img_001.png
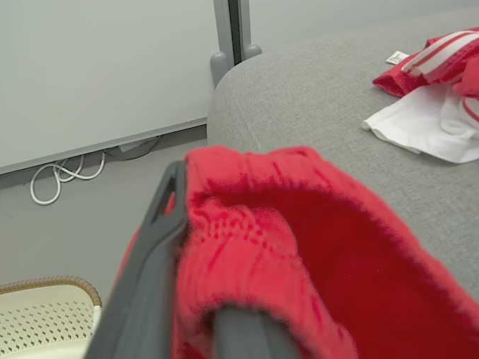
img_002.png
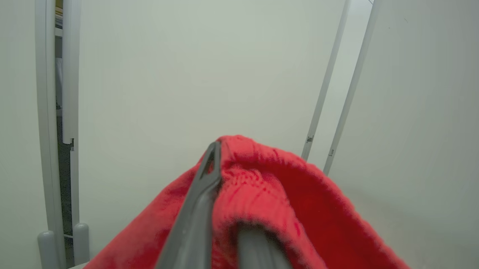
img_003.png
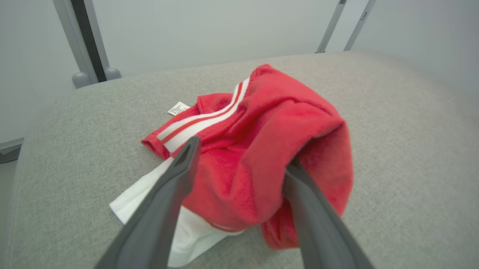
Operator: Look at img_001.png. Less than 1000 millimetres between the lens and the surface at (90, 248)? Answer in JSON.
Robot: {"result": true}
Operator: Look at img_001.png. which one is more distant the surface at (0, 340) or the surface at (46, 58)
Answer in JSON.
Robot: {"result": "surface at (46, 58)"}
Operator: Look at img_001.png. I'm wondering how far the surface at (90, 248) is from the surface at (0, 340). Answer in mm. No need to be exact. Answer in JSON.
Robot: {"result_mm": 225}
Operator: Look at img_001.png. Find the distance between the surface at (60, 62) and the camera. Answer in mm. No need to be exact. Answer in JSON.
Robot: {"result_mm": 657}
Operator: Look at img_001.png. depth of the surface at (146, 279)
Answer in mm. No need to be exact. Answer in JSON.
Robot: {"result_mm": 62}
